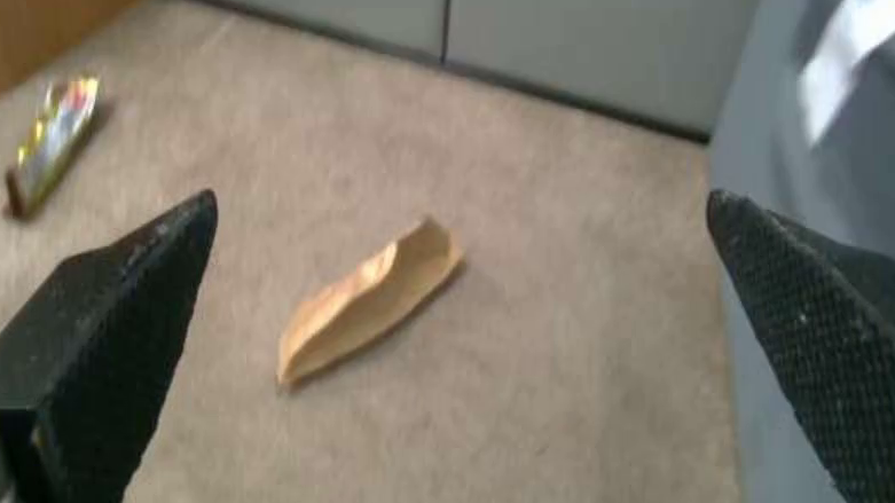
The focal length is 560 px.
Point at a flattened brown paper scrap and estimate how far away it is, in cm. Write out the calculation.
Pixel: (369, 298)
Edges: (277, 364), (456, 242)
Apparent size = sqrt((456 - 277)^2 + (364 - 242)^2) = 217 px
True size: about 22.3 cm
Depth = focal length * true size / apparent size = 560 * 22.3 / 217 = 57.5 cm
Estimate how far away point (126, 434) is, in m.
0.09
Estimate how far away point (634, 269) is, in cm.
64.2
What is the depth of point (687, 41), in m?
0.77
